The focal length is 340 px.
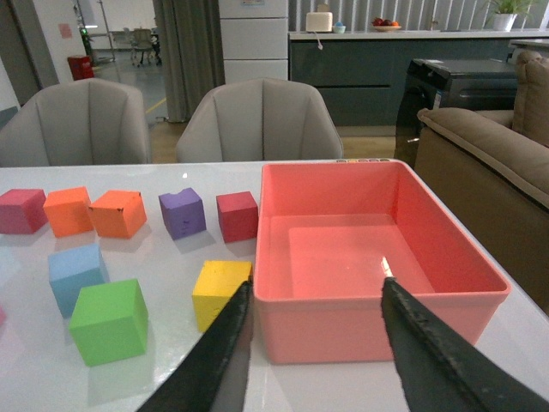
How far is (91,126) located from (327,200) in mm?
830

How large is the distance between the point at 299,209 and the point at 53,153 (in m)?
0.888

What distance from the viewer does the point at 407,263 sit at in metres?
0.515

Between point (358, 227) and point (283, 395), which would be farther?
point (358, 227)

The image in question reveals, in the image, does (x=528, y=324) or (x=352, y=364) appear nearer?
(x=352, y=364)

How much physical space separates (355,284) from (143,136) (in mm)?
786

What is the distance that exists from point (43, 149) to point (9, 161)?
97mm

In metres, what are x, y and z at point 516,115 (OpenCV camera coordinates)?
(1.053, -0.413, 1.474)

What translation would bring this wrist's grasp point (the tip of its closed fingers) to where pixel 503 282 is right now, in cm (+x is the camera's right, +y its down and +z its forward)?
(21.3, 4.8, 22.7)

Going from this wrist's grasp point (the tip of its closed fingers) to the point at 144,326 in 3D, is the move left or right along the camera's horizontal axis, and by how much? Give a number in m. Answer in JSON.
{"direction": "left", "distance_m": 0.164}

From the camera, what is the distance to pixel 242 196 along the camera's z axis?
58.0 cm

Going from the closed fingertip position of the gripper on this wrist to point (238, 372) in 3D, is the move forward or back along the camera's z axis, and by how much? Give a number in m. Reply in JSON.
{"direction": "back", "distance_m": 0.018}

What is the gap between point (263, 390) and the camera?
35.2 cm

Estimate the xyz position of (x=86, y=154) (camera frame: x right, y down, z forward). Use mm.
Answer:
(-603, -176, 1081)

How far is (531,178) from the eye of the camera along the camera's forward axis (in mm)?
1010

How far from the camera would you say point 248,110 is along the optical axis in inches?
42.07

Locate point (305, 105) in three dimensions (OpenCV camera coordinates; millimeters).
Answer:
(93, -318, 1034)

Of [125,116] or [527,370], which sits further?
[125,116]

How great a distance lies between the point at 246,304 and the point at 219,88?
3.458ft

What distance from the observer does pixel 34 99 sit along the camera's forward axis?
3.425 ft

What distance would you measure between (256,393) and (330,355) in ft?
0.284

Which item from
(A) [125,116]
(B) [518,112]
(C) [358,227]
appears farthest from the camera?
(B) [518,112]

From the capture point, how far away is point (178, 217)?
0.564 meters

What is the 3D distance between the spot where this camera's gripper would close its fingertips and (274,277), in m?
0.404

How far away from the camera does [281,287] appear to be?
18.86 inches

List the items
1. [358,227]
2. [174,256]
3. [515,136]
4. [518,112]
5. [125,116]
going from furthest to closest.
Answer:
[518,112] > [515,136] > [125,116] > [358,227] > [174,256]

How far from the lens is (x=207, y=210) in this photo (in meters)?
0.668
